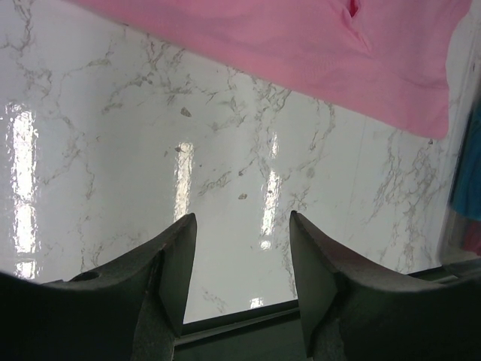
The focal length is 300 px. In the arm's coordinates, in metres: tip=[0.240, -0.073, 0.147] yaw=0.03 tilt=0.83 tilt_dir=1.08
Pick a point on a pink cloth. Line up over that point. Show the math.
Pink cloth: at (370, 56)
Spot straight below the gripper: (171, 178)
Error right in the picture ≈ 0.250 m
Error up in the picture ≈ 0.130 m
Picture right, in the arm's axes = (cos(yaw), sin(yaw)) = (cos(0.03), sin(0.03)) = (1.000, 0.030)
Picture up, in the arm's axes = (-sin(yaw), cos(yaw)) = (-0.030, 1.000)
Move = error right × picture right + error up × picture up = 0.250 × (1.000, 0.030) + 0.130 × (-0.030, 1.000) = (0.246, 0.138) m
New position = tip + move = (0.240, -0.073) + (0.246, 0.138) = (0.486, 0.065) m
Distance to move = √(0.246² + 0.138²) = 0.282 m
Already lined up (within 0.02 m)? 0.282 ≥ 0.02, so no
